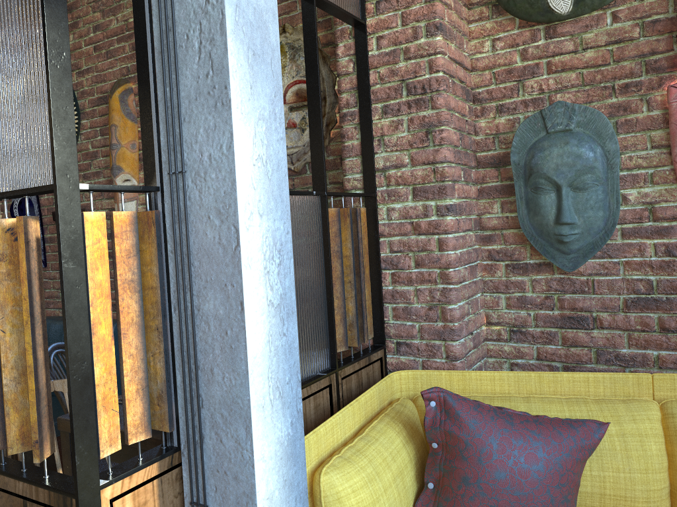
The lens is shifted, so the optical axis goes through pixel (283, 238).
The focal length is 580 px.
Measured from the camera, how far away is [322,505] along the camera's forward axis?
1461mm

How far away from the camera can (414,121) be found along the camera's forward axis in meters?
2.17

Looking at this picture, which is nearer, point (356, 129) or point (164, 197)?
point (164, 197)

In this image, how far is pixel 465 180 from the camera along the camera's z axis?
2.27 metres

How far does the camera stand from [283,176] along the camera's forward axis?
1335 millimetres

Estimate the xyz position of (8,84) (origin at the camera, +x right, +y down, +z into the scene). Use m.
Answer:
(-0.57, -0.32, 1.20)

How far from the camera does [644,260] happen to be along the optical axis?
6.88 feet

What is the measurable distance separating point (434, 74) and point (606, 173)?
0.71m

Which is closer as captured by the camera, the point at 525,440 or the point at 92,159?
the point at 525,440

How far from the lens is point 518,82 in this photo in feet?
7.57

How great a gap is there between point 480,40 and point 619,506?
1749 millimetres

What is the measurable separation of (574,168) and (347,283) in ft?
3.02

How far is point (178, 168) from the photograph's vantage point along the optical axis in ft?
4.19

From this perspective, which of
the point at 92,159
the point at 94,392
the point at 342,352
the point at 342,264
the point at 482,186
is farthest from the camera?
the point at 92,159

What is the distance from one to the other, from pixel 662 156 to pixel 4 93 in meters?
2.09

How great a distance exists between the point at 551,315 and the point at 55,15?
79.5 inches

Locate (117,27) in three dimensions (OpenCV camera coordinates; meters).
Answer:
(-1.02, -1.29, 3.57)

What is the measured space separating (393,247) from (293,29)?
4.04 ft

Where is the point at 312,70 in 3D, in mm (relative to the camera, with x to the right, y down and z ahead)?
(96, -562, 1943)

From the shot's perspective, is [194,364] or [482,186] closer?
[194,364]

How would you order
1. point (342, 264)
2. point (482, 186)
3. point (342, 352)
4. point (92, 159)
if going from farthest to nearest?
point (92, 159)
point (342, 352)
point (482, 186)
point (342, 264)

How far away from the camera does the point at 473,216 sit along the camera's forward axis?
2.38 meters

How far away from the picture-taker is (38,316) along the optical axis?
3.93 feet
